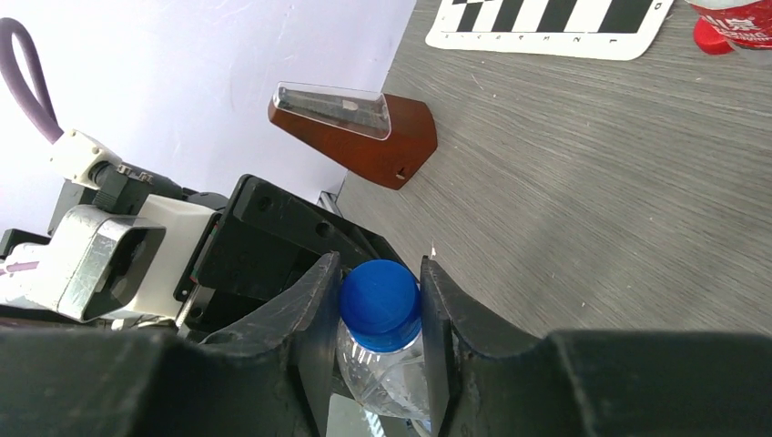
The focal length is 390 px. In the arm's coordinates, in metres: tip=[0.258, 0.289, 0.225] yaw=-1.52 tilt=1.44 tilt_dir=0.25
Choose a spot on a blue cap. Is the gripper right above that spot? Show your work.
Blue cap: pixel (379, 290)
Spot straight below the gripper: (659, 322)
Gap right in the image: about 0.013 m, after correcting for the viewing angle (in raw pixels, the point is left of the landing spot)
Gap up in the image: about -0.015 m, after correcting for the viewing angle (in raw pixels, the point is above the landing spot)
Image right, in the arm's axes = (cos(yaw), sin(yaw)) = (cos(-1.52), sin(-1.52)) = (0.051, -0.999)
Image up, in the arm's axes = (-sin(yaw), cos(yaw)) = (0.999, 0.051)
Move = gap right * image right + gap up * image up = 0.013 * (0.051, -0.999) + (-0.015) * (0.999, 0.051) = (-0.014, -0.014) m
Target = tip + move = (0.258, 0.289) + (-0.014, -0.014) = (0.244, 0.275) m
Length of the move = sqrt((-0.014)^2 + (-0.014)^2) = 0.01980 m
Lined up (within 0.02 m)? 0.01980 < 0.02, so yes
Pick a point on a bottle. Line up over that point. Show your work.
Bottle: pixel (381, 395)
Spot straight below the gripper: (659, 322)
Gap right in the image: about -0.038 m
Gap up in the image: about -0.044 m
Image right, in the arm's axes = (cos(yaw), sin(yaw)) = (cos(-1.52), sin(-1.52)) = (0.051, -0.999)
Image up, in the arm's axes = (-sin(yaw), cos(yaw)) = (0.999, 0.051)
Move = gap right * image right + gap up * image up = -0.038 * (0.051, -0.999) + (-0.044) * (0.999, 0.051) = (-0.046, 0.036) m
Target = tip + move = (0.258, 0.289) + (-0.046, 0.036) = (0.212, 0.325) m
Length of the move = sqrt((-0.046)^2 + 0.036^2) = 0.058 m
Lined up before moving (within 0.02 m)? 0.058 >= 0.02, so no
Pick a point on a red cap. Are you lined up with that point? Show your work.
Red cap: pixel (711, 41)
Spot straight below the gripper: (659, 322)
Gap right in the image: about 0.085 m
Gap up in the image: about 0.159 m
Image right, in the arm's axes = (cos(yaw), sin(yaw)) = (cos(-1.52), sin(-1.52)) = (0.051, -0.999)
Image up, in the arm's axes = (-sin(yaw), cos(yaw)) = (0.999, 0.051)
Move = gap right * image right + gap up * image up = 0.085 * (0.051, -0.999) + 0.159 * (0.999, 0.051) = (0.163, -0.077) m
Target = tip + move = (0.258, 0.289) + (0.163, -0.077) = (0.421, 0.212) m
Length of the move = sqrt(0.163^2 + (-0.077)^2) = 0.180 m
Lined up (within 0.02 m)? 0.180 >= 0.02, so no
